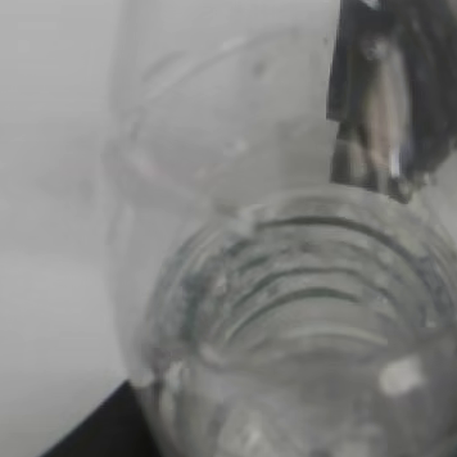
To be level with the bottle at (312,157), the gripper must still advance 16 cm.
